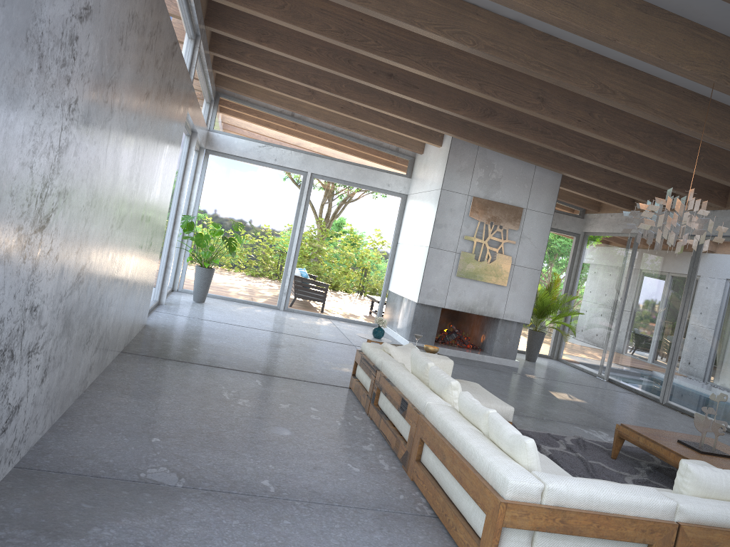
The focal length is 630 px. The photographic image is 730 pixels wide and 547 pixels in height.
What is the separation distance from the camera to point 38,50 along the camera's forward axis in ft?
7.99

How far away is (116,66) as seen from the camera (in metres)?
3.72

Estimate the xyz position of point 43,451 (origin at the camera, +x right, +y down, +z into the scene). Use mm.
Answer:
(-1781, 984, 3498)

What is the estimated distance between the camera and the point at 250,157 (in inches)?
463

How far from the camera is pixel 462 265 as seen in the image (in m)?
10.5

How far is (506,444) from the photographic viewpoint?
3442mm

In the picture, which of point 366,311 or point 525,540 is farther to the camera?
point 366,311

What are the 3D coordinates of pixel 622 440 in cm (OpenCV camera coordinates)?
(239, 155, 586)

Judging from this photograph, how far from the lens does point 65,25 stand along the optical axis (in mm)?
2693

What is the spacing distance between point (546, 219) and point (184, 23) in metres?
6.64

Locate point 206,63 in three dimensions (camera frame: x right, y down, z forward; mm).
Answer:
(-2222, -2941, 8857)

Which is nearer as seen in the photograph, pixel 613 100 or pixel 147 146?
pixel 147 146

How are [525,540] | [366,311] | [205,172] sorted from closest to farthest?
1. [525,540]
2. [205,172]
3. [366,311]

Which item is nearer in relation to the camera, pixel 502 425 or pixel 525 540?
pixel 525 540

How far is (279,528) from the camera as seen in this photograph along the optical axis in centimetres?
316

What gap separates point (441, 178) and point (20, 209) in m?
8.39

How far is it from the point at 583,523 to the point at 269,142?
9.90m

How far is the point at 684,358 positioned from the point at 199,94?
854 cm

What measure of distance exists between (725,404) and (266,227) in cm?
805

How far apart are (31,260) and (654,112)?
5.92 m

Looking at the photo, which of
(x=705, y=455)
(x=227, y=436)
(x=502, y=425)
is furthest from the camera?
(x=705, y=455)

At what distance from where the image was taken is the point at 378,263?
12441 millimetres

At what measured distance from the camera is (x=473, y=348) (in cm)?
1135
